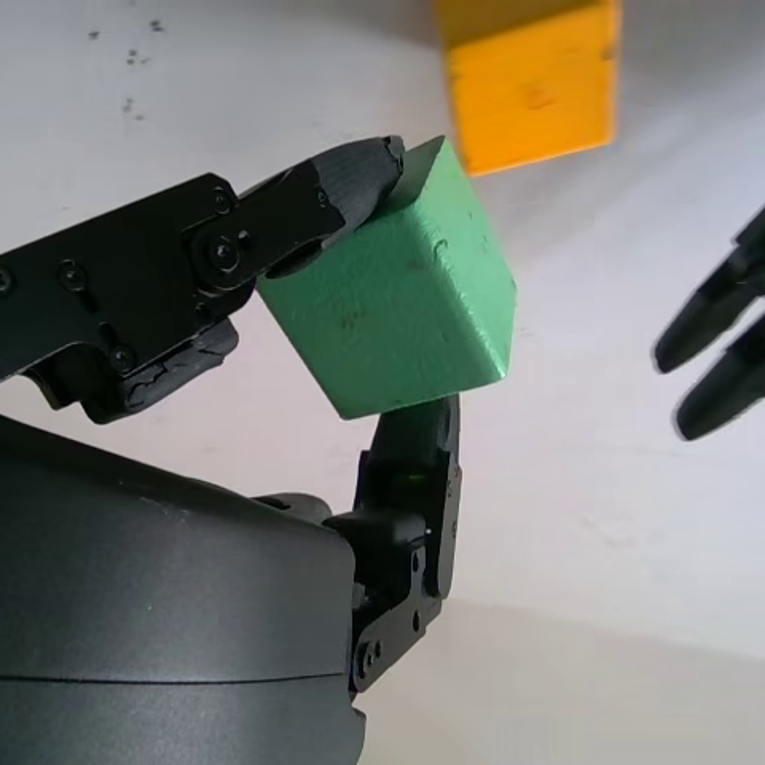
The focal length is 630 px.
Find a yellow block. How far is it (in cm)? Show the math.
Pixel: (533, 83)
Opposite edges: (450, 87), (615, 87)
Span in pixels = 615 - 450 = 165 px
Physical span: about 5.0 cm
Distance from the camera = focal length * physical span / span in pixels = 630 * 5.0 / 165 = 19.1 cm
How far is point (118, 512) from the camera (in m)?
0.063
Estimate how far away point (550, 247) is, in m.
0.344
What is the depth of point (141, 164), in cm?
33.4
